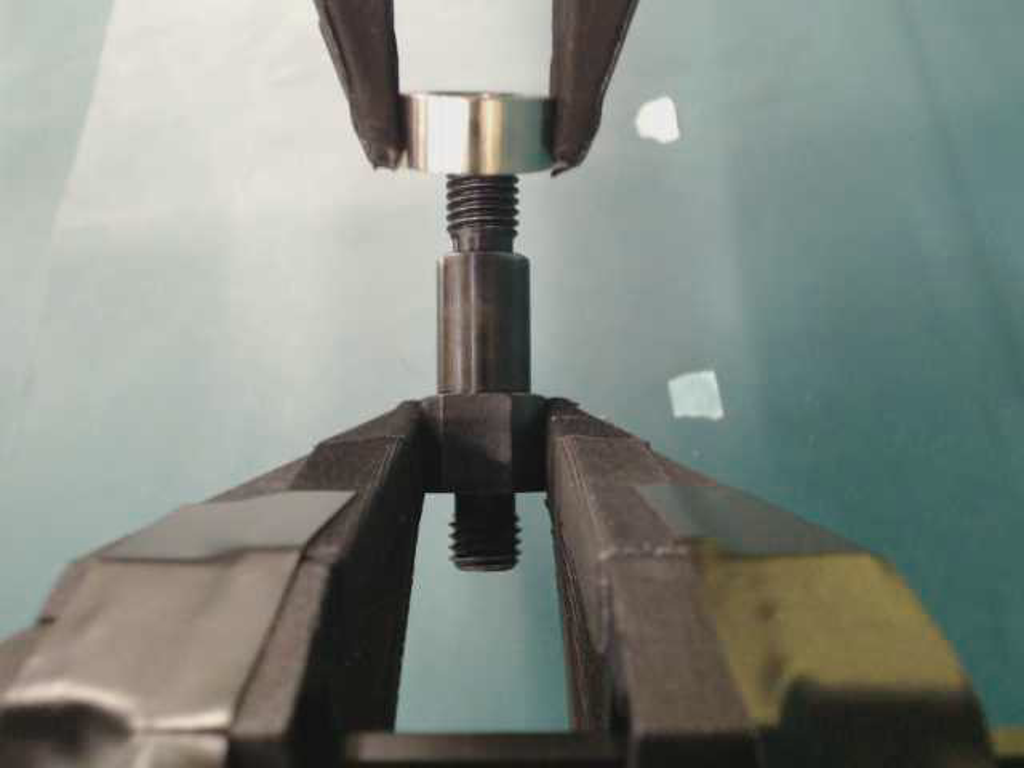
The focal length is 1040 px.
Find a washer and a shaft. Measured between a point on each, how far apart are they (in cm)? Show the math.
Washer: pixel (477, 132), depth: about 15.0 cm
Shaft: pixel (484, 328), depth: about 15.4 cm
Offset across the image: about 2.8 cm
Depth offset = 15.4 - 15.0 = 0.4 cm
Distance = sqrt(offset across the image^2 + depth offset^2) = sqrt(2.8^2 + 0.4^2) = 2.8 cm
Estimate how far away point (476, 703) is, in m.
0.223
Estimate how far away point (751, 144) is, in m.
0.283
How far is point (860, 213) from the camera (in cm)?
26.6
